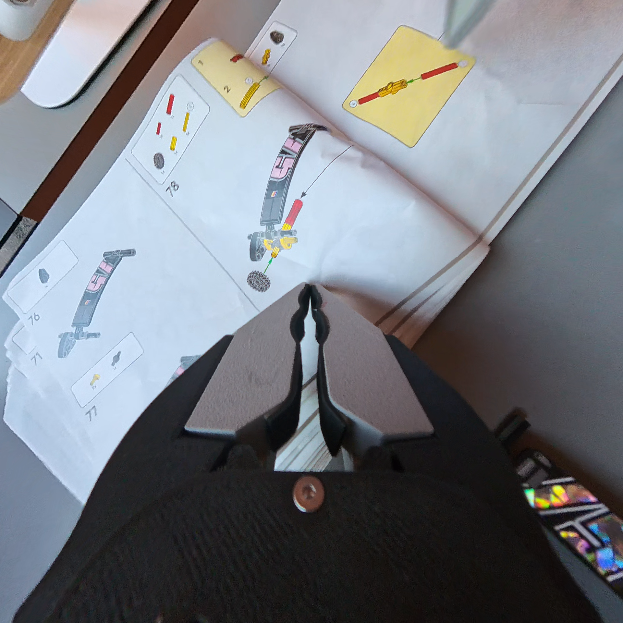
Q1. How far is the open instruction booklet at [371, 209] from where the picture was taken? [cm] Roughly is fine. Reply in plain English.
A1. 13 centimetres, roughly.

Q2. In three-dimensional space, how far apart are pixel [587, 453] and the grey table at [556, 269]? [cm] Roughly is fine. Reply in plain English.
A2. Somewhere around 9 centimetres.

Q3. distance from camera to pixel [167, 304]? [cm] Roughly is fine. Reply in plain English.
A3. It's 16 centimetres away.

